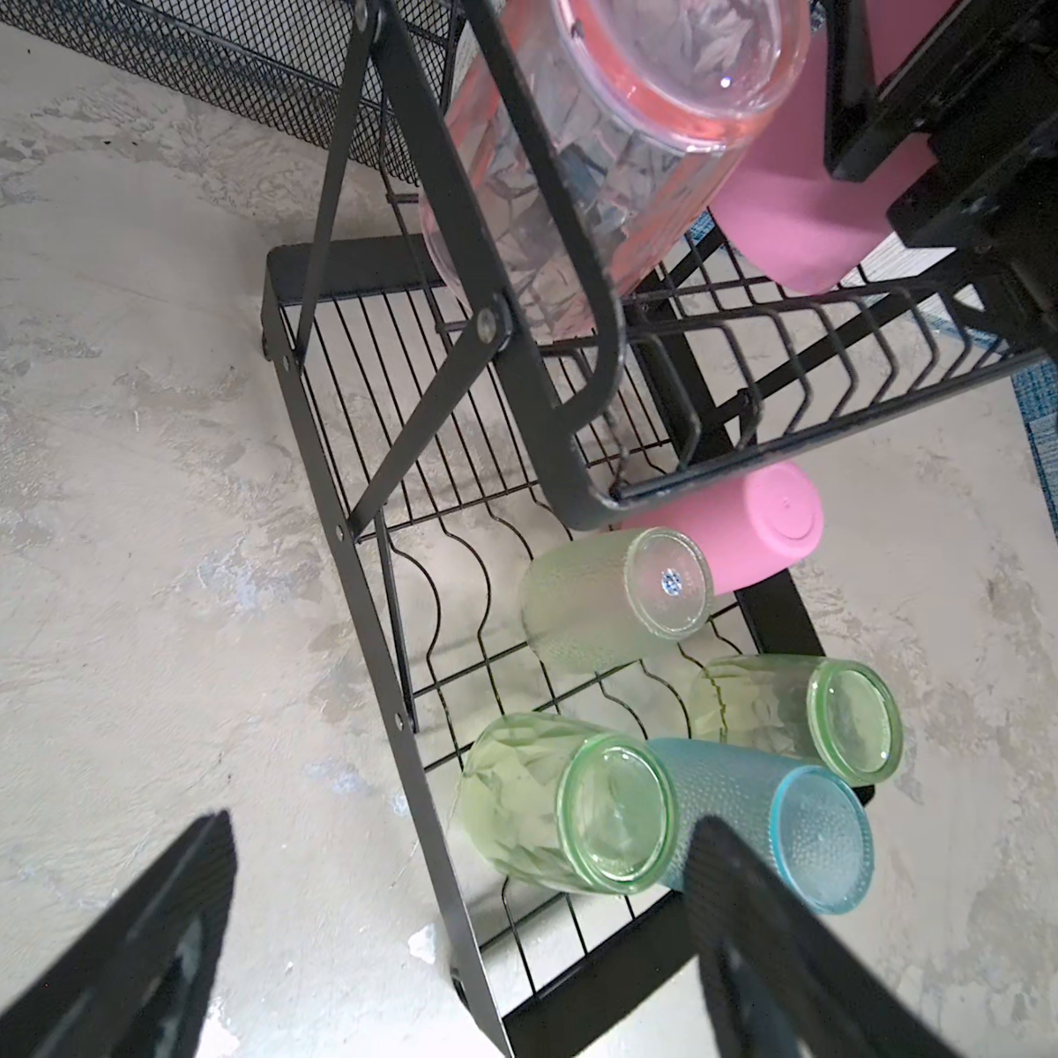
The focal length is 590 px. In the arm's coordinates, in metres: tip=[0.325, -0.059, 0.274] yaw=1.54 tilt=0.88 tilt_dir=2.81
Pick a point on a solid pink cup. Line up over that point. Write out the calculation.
Solid pink cup: at (748, 519)
Going straight down, the gripper lands at: (287, 782)
Error right in the picture ≈ 0.222 m
Error up in the picture ≈ 0.125 m
Picture right, in the arm's axes = (cos(yaw), sin(yaw)) = (cos(1.54), sin(1.54)) = (0.031, 1.000)
Picture up, in the arm's axes = (-sin(yaw), cos(yaw)) = (-1.000, 0.031)
Move = error right · picture right + error up · picture up = 0.222 · (0.031, 1.000) + 0.125 · (-1.000, 0.031) = (-0.118, 0.226) m
Target = tip + move = (0.325, -0.059) + (-0.118, 0.226) = (0.207, 0.167) m
Length of the move = √((-0.118)² + 0.226²) = 0.255 m
Lined up before the move (within 0.02 m)? 0.255 ≥ 0.02, so no
